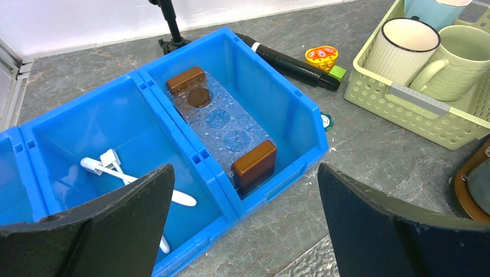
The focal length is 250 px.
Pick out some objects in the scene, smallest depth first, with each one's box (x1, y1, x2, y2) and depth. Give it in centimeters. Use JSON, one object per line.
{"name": "white plastic stick", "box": [172, 190, 196, 207], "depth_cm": 34.3}
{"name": "blue plastic bin", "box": [138, 28, 328, 219], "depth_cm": 35.1}
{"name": "green plastic basket", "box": [344, 0, 490, 150], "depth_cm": 35.4}
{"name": "blue plastic bin", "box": [0, 127, 47, 226], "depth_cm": 35.5}
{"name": "blue plastic bin", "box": [21, 72, 237, 276], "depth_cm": 36.3}
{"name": "white mug", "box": [364, 18, 441, 86], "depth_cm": 37.4}
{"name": "light green mug", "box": [410, 25, 490, 101], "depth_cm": 44.4}
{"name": "green block", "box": [328, 65, 347, 81], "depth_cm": 45.3}
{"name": "black cylindrical microphone", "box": [235, 33, 340, 92], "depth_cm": 45.5}

